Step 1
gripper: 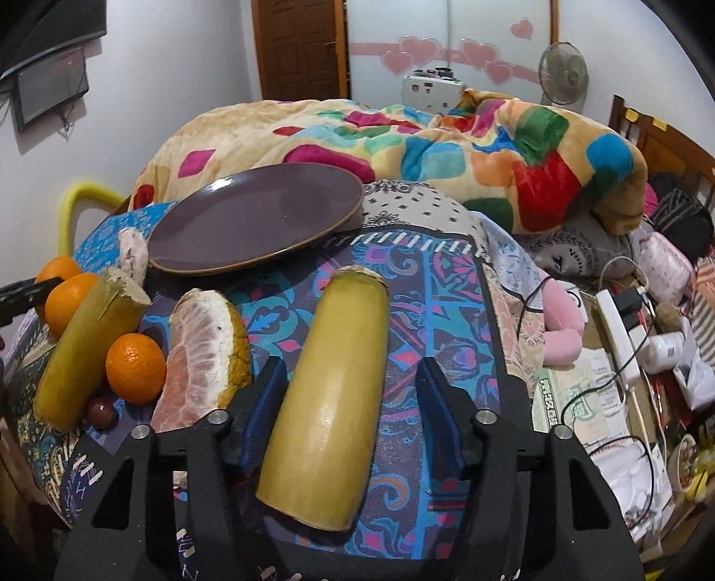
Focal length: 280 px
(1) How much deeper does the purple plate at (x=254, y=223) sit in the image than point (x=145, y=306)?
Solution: 92 mm.
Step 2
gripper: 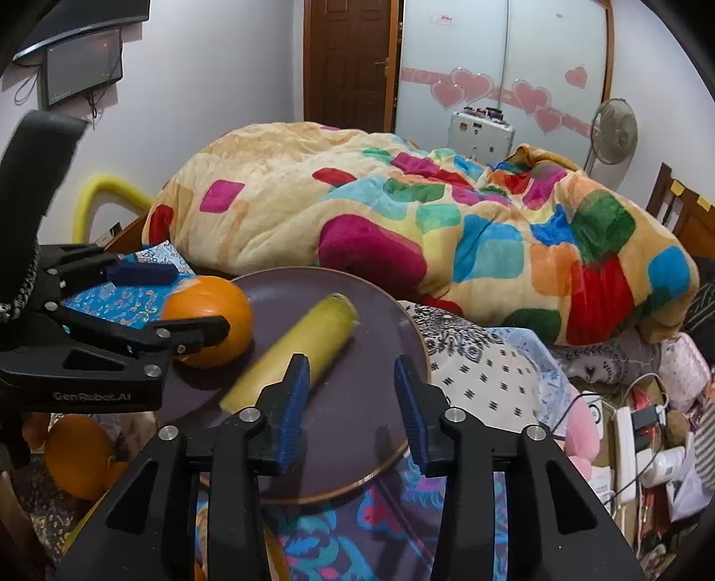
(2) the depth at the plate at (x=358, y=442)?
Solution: 141 mm.
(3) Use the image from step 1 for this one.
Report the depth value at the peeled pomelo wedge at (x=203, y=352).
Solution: 111 mm.
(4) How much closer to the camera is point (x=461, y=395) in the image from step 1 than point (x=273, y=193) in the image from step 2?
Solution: 378 mm.
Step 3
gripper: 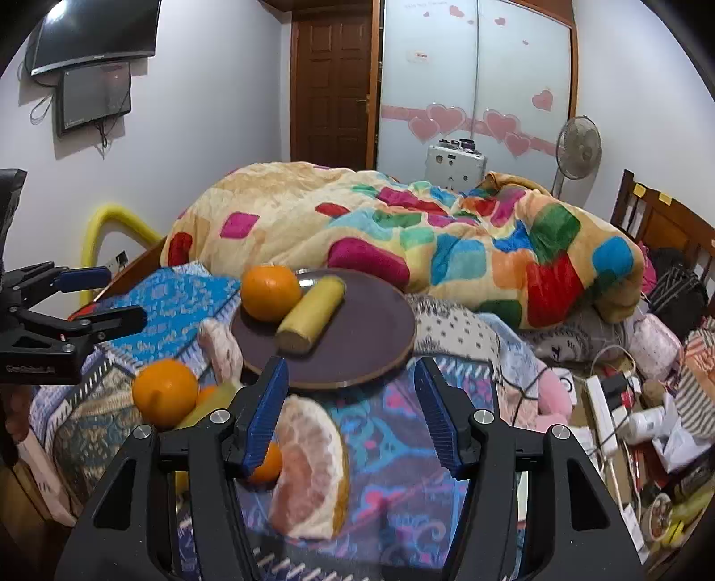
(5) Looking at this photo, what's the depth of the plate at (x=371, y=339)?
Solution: 277 mm.
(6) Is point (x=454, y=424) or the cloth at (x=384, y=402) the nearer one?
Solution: Point (x=454, y=424).
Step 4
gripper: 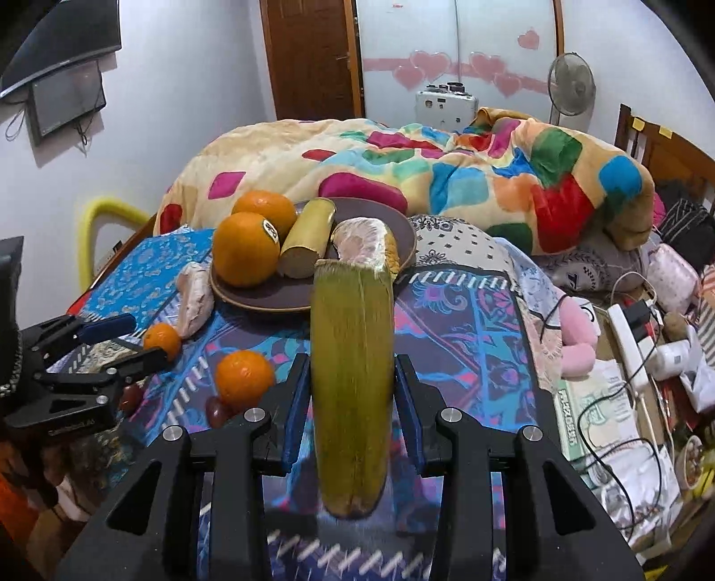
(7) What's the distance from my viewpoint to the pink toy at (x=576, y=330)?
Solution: 336 mm.
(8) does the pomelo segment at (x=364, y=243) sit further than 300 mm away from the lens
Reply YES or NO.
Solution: NO.
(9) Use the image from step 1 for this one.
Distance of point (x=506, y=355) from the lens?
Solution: 126 mm.
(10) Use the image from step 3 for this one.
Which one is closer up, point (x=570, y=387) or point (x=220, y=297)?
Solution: Point (x=220, y=297).
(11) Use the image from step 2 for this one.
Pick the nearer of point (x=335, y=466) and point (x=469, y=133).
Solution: Point (x=335, y=466).
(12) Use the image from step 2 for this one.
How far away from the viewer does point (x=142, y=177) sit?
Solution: 998 mm.
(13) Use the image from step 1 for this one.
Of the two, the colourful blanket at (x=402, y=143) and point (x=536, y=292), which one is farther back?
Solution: The colourful blanket at (x=402, y=143).
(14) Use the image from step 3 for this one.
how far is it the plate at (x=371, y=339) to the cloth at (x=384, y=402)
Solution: 72 mm.
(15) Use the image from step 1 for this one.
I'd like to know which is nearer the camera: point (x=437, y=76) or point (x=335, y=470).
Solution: Point (x=335, y=470).
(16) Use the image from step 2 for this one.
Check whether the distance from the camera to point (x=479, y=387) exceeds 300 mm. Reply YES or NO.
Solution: NO.
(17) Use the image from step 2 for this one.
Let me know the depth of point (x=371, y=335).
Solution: 202 mm.
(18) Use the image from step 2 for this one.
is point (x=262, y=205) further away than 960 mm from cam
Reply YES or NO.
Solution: NO.
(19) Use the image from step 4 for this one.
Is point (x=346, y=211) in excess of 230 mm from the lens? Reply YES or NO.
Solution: YES.
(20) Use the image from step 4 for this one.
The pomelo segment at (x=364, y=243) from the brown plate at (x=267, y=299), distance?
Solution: 88 mm.
